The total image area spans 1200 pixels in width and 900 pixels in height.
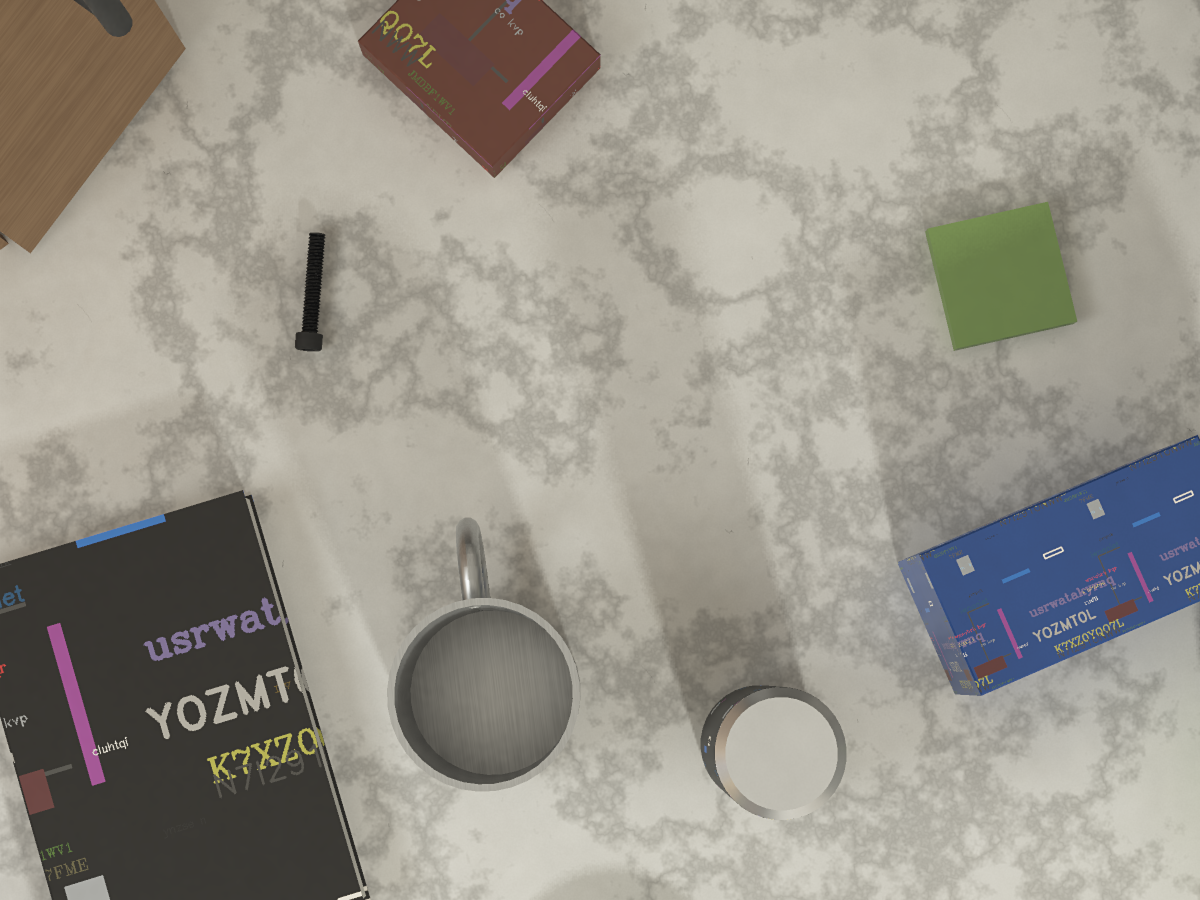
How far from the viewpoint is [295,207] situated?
1.145 meters

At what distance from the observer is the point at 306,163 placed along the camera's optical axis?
3.763 ft

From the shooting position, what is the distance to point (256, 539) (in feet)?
3.616

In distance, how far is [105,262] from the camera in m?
1.142

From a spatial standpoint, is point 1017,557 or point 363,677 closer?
point 1017,557

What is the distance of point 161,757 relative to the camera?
1.093 metres

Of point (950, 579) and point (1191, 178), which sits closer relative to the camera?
point (950, 579)

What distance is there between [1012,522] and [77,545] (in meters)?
0.410

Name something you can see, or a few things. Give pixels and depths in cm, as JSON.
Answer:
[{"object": "box", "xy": [1063, 572], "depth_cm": 105.4}, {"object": "can", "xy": [774, 750], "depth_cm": 99.1}]

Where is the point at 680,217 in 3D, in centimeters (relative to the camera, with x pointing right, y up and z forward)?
(3.7, 10.7, 114.5)

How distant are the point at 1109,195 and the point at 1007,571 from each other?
7.99 inches

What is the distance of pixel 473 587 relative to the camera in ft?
3.424

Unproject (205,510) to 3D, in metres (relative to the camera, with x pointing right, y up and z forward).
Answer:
(-0.175, -0.027, 1.103)

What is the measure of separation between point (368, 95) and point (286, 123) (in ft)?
0.132

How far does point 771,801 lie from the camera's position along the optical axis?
98.9 cm

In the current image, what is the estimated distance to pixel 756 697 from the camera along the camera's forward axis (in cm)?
99.4
